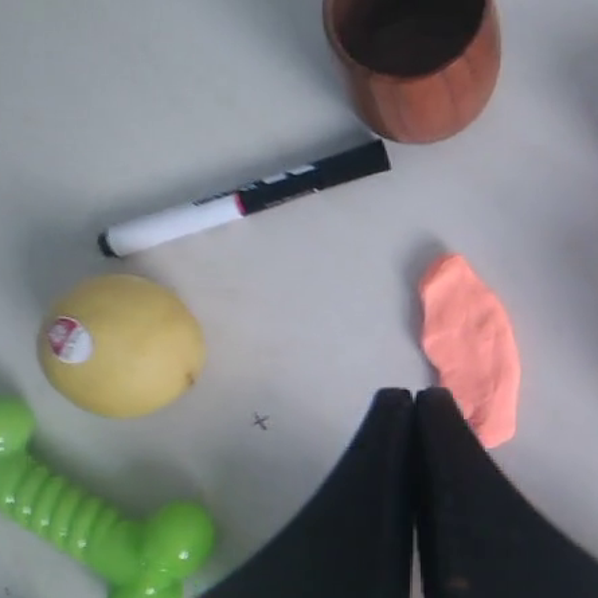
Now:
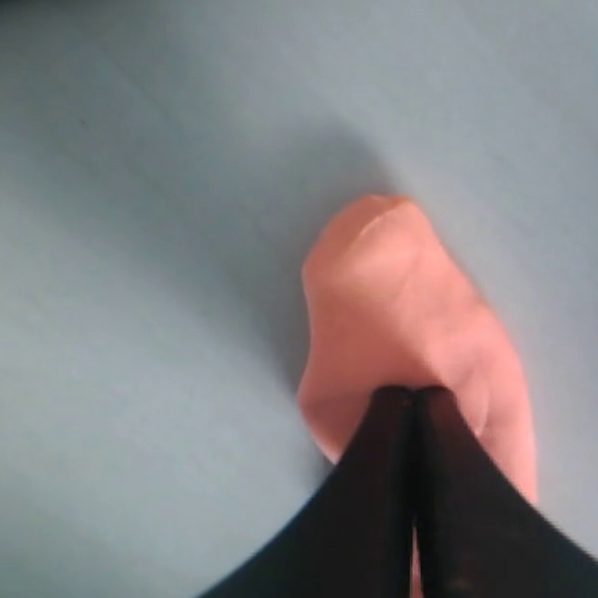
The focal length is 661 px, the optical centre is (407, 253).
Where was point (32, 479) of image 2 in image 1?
[311, 390]
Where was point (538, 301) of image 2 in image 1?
[507, 293]
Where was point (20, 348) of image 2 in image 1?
[310, 332]
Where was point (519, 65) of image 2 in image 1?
[489, 211]
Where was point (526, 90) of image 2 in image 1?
[493, 219]
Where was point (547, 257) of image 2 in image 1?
[508, 276]
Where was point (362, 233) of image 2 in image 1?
[441, 267]
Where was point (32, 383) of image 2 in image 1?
[314, 346]
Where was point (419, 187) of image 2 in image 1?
[459, 255]
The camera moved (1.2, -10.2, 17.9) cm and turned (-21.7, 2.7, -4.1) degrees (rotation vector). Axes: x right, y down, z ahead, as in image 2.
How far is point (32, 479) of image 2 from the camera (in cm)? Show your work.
Match in image 1: (311, 390)
Lens distortion: small
Without the rotation = (311, 390) rotated by (21.7, -2.7, 4.1) degrees = (278, 128)
Disparity in y = 128 - 479 = -351 px
Pixels from centre = 128 - 253 = -125 px
Depth = (focal length * move down - pixels from centre * move ahead) / disparity = (661 * (-10.2) - (-125) * 17.9) / (-351) = (-6742.2 - (-2237.5)) / (-351) = -4504.7 / (-351) = 12.8 cm
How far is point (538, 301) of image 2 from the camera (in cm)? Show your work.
Match in image 1: (507, 293)
Lens distortion: small
Without the rotation = (507, 293) rotated by (21.7, -2.7, 4.1) degrees = (485, 42)
Disparity in y = 42 - 301 = -259 px
Pixels from centre = 42 - 253 = -211 px
Depth = (focal length * move down - pixels from centre * move ahead) / disparity = (661 * (-10.2) - (-211) * 17.9) / (-259) = (-6742.2 - (-3776.9)) / (-259) = -2965.3 / (-259) = 11.4 cm
